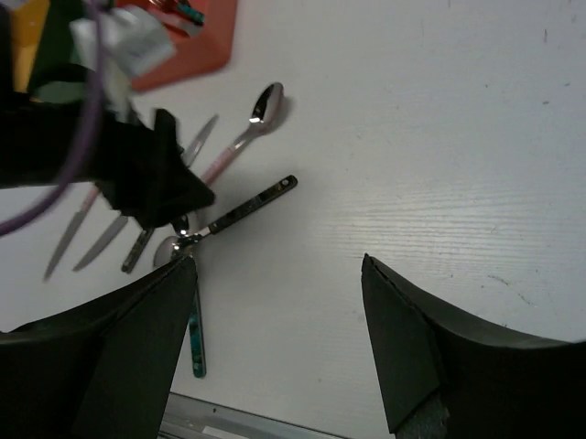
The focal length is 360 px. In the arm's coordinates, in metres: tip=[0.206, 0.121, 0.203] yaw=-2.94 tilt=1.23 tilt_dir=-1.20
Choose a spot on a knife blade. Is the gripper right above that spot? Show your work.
Knife blade: at (86, 261)
Going straight down, the gripper lands at: (377, 304)
Offset right in the picture ≈ -0.398 m
Offset up in the picture ≈ 0.069 m
Picture right, in the arm's axes = (cos(yaw), sin(yaw)) = (cos(-2.94), sin(-2.94)) = (-0.980, -0.200)
Picture up, in the arm's axes = (-sin(yaw), cos(yaw)) = (0.200, -0.980)
Move = offset right · picture right + offset up · picture up = -0.398 · (-0.980, -0.200) + 0.069 · (0.200, -0.980) = (0.404, 0.012) m
New position = tip + move = (0.206, 0.121) + (0.404, 0.012) = (0.610, 0.133) m
Length of the move = √(0.404² + 0.012²) = 0.404 m
Lined up (within 0.02 m)? 0.404 ≥ 0.02, so no
